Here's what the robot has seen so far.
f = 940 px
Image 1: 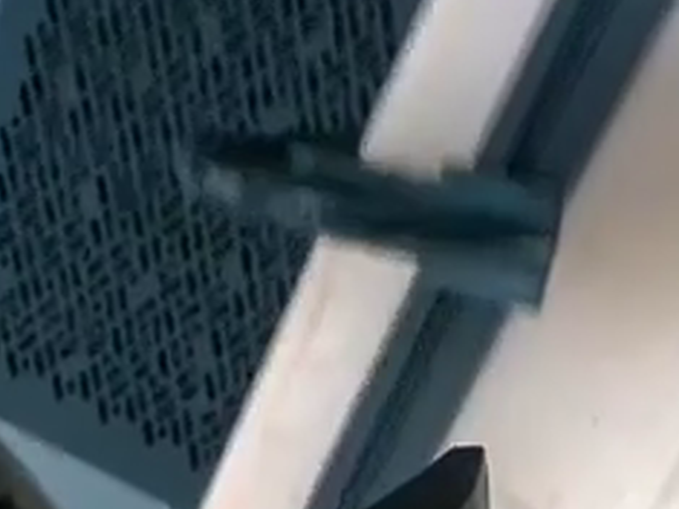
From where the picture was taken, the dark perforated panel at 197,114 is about 55 centimeters away.
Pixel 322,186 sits 19 centimeters from the camera.
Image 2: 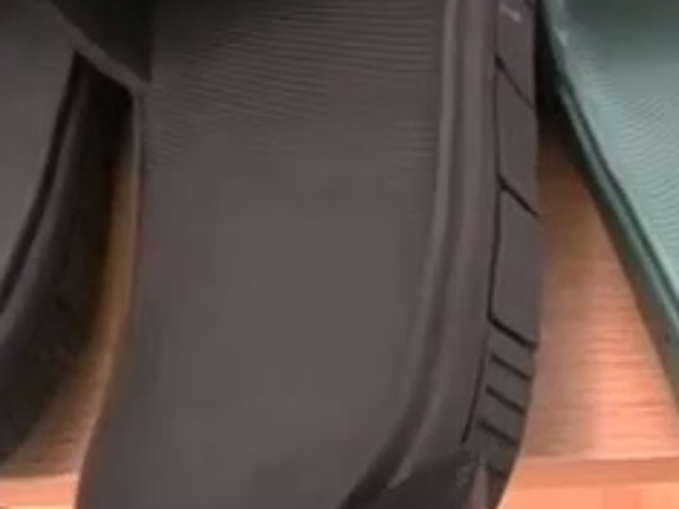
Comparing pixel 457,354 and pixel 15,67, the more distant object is pixel 15,67.
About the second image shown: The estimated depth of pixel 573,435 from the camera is 18 centimeters.
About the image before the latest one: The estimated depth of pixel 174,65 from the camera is 55 centimeters.
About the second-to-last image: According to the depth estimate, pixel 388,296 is 21 centimeters from the camera.
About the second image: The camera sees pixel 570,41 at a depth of 21 centimeters.
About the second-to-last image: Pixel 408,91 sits 21 centimeters from the camera.
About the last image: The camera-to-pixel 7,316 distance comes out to 18 centimeters.
